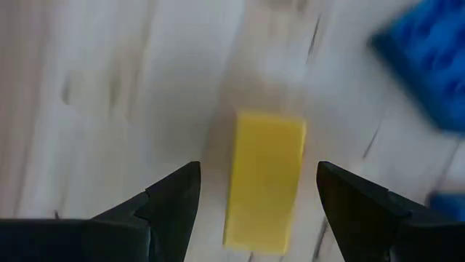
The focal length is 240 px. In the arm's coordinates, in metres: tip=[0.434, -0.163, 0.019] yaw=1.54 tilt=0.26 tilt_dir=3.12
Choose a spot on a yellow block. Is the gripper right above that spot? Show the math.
Yellow block: at (265, 183)
Where the gripper would land: (258, 171)
Error right in the image ~ 0.002 m
Error up in the image ~ -0.002 m
Image right, in the arm's axes = (cos(yaw), sin(yaw)) = (cos(1.54), sin(1.54)) = (0.031, 1.000)
Image up, in the arm's axes = (-sin(yaw), cos(yaw)) = (-1.000, 0.031)
Move = error right * image right + error up * image up = 0.002 * (0.031, 1.000) + (-0.002) * (-1.000, 0.031) = (0.002, 0.002) m
Goal = tip + move = (0.434, -0.163) + (0.002, 0.002) = (0.436, -0.161) m
Distance to move = sqrt(0.002**2 + 0.002**2) = 0.003 m
Lined up (within 0.02 m)? 0.003 < 0.02, so yes
